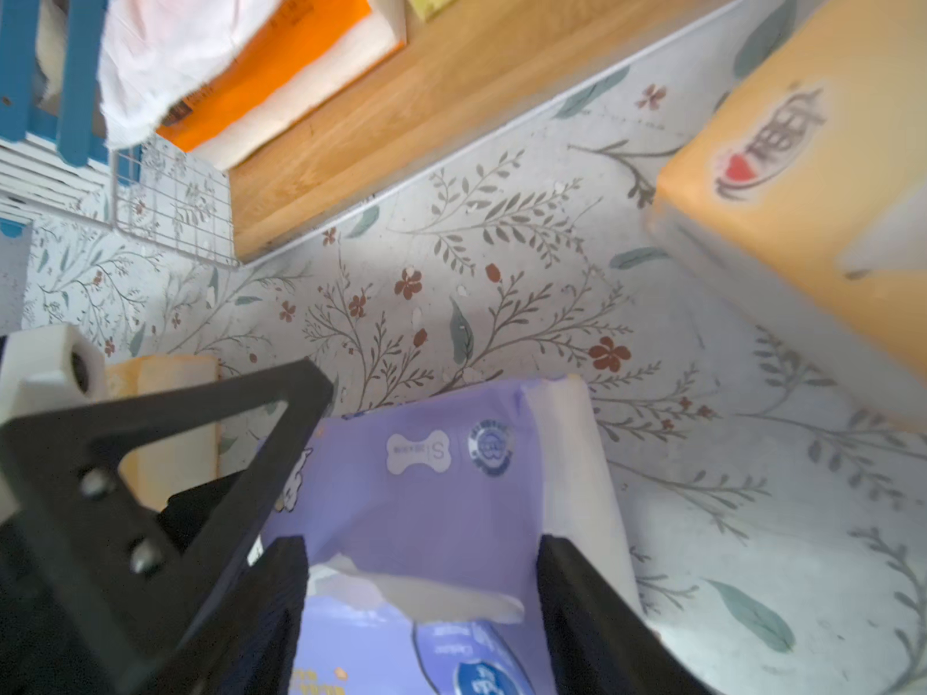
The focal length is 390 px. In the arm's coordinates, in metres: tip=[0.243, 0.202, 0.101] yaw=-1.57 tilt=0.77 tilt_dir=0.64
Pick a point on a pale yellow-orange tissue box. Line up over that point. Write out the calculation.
Pale yellow-orange tissue box: at (816, 206)
Where the gripper would land: (526, 486)
Offset right in the picture ~ 0.090 m
Offset up in the picture ~ 0.083 m
Picture right, in the arm's axes = (cos(yaw), sin(yaw)) = (cos(-1.57), sin(-1.57)) = (0.001, -1.000)
Picture up, in the arm's axes = (-sin(yaw), cos(yaw)) = (1.000, 0.001)
Move = offset right * picture right + offset up * picture up = 0.090 * (0.001, -1.000) + 0.083 * (1.000, 0.001) = (0.083, -0.090) m
Target = tip + move = (0.243, 0.202) + (0.083, -0.090) = (0.326, 0.112) m
Distance to move = sqrt(0.083**2 + (-0.090)**2) = 0.122 m
Already lined up (within 0.02 m)? 0.122 >= 0.02, so no
